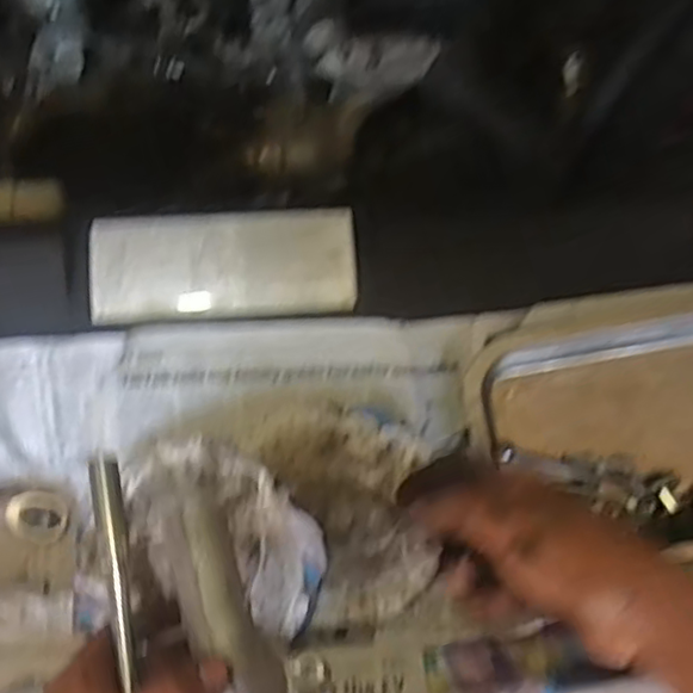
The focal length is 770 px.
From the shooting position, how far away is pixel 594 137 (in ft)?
2.416

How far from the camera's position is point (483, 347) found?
625mm

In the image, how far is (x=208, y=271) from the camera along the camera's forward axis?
0.622m

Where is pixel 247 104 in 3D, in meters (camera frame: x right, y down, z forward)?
(-0.106, -0.246, 0.824)

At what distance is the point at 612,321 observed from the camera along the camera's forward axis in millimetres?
657

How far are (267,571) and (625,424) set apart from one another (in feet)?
1.059

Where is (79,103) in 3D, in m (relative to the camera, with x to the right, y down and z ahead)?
(-0.283, -0.253, 0.812)

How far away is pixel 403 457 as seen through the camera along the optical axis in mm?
588

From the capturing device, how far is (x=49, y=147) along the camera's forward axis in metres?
0.820

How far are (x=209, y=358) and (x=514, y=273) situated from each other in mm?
313

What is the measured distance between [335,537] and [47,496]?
0.243 meters

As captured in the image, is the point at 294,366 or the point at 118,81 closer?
the point at 294,366

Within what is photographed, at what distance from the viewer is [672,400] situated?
2.167 feet

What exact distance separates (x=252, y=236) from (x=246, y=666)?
36.1 centimetres

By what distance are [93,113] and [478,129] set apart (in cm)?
39.3

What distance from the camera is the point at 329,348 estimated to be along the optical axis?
2.031 feet

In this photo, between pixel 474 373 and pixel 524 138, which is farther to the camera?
pixel 524 138

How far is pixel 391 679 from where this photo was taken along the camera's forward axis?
1.710ft

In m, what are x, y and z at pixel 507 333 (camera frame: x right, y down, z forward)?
(0.123, -0.007, 0.636)

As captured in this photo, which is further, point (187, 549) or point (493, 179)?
point (493, 179)

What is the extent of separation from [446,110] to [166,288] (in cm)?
32.3

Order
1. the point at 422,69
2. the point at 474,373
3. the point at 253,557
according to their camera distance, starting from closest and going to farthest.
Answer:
the point at 253,557 → the point at 474,373 → the point at 422,69

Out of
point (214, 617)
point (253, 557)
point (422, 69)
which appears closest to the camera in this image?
point (214, 617)
